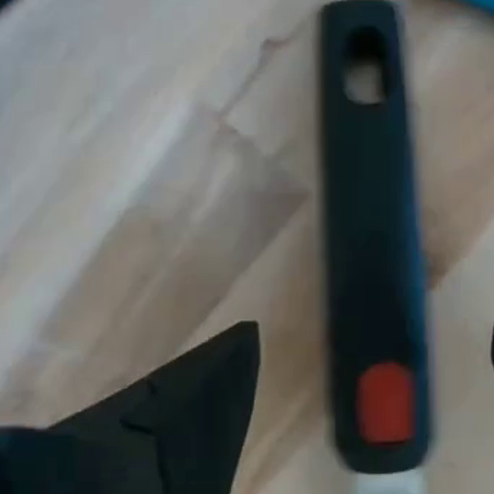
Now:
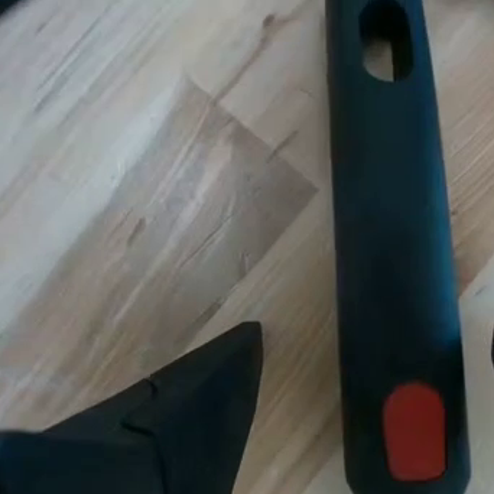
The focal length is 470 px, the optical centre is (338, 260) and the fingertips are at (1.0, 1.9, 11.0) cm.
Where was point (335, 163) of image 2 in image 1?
[323, 174]
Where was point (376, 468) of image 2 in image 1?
[352, 433]
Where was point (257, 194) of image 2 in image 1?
[258, 197]
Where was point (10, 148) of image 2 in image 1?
[49, 159]
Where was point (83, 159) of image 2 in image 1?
[108, 168]
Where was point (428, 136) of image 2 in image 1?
[403, 156]
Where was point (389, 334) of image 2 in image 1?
[367, 321]
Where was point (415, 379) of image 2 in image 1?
[388, 359]
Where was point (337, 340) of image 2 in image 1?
[326, 327]
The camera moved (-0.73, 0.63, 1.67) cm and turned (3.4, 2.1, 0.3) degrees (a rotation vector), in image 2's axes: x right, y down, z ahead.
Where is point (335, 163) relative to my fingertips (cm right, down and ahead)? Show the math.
Match in image 1: (323, 174)
Lens distortion: small
With the camera's turn undone = (323, 174) rotated by (-3.4, -2.1, -0.3) degrees = (306, 203)
Parallax in y = 203 - 163 = 40 px
Pixels from centre = 203 - 260 = -57 px
Depth = (focal length · move down - pixels from centre · move ahead) / parallax = (470 · 0.63 - (-57) · 1.67) / 40 = (296.1 - (-95.19)) / 40 = 391.29 / 40 = 9.8 cm
Right of the camera = (x - centre x) · depth / focal length = (335 - 338) · 9.8 / 470 = -0.1 cm
Down from the camera = (y - centre y) · depth / focal length = (163 - 260) · 9.8 / 470 = -2.0 cm
Offset = (right, down, depth) - fingertips = (-0.1, -2.0, 9.8) - (1.0, 1.9, 11.0) = (-1.1, -3.9, -1.2) cm
Is that point where the fingertips would close? no
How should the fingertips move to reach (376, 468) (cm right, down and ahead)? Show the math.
Match in image 1: (352, 433)
Lens distortion: small
With the camera's turn undone = (352, 433) rotated by (-3.4, -2.1, -0.3) degrees = (336, 465)
Parallax in x = 336 - 376 = -40 px
Pixels from centre = 336 - 338 = -2 px
Depth = (focal length · move right - pixels from centre · move ahead) / parallax = (470 · (-0.73) - (-2) · 1.67) / (-40) = (-343.1 - (-3.34)) / (-40) = -339.76 / (-40) = 8.5 cm
Right of the camera = (x - centre x) · depth / focal length = (376 - 338) · 8.5 / 470 = 0.7 cm
Down from the camera = (y - centre y) · depth / focal length = (468 - 260) · 8.5 / 470 = 3.8 cm
Offset = (right, down, depth) - fingertips = (0.7, 3.8, 8.5) - (1.0, 1.9, 11.0) = (-0.3, 1.9, -2.5) cm
Is that point where the fingertips would close? maybe
